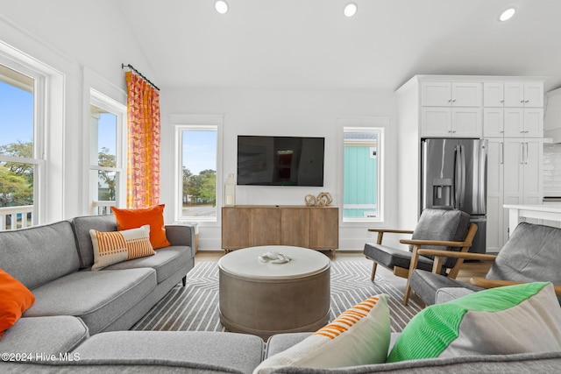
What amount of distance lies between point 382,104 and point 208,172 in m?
3.10

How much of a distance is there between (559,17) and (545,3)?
1.08ft

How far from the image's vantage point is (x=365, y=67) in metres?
3.96

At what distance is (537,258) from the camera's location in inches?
66.1

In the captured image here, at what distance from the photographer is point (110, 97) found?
122 inches

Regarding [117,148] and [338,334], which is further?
[117,148]

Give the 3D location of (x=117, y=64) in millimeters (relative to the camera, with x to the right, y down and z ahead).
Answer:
(-1970, -1487, 3236)

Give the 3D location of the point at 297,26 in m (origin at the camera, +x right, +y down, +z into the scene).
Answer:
(0.22, -2.06, 3.42)

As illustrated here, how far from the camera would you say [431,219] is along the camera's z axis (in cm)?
274

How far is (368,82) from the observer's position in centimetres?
422

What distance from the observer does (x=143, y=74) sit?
12.5ft

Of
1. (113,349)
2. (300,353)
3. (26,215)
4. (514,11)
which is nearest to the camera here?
(300,353)

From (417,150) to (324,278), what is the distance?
275 centimetres

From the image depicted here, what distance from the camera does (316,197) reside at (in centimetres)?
437

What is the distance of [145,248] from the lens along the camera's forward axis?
231 centimetres

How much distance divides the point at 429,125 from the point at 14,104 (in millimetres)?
4595

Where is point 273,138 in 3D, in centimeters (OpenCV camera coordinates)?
(-10, -77, 427)

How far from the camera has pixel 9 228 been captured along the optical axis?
2.18m

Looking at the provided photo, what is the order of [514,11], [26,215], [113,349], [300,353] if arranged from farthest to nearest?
1. [514,11]
2. [26,215]
3. [113,349]
4. [300,353]

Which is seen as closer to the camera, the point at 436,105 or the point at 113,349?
the point at 113,349

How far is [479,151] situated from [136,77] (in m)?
4.67

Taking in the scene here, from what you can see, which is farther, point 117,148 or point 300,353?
point 117,148

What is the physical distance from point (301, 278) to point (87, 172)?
8.12 ft
